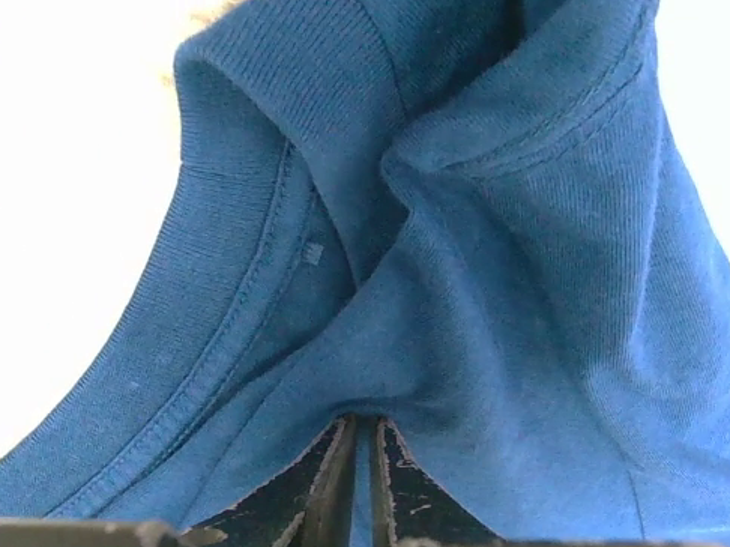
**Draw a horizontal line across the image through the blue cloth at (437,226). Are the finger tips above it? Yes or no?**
No.

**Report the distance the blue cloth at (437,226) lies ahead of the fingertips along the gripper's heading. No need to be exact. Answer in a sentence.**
Projected onto the approach axis, the distance from the fingertips to the blue cloth at (437,226) comes to 0.02 m.

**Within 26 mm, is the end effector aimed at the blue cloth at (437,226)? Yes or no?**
no

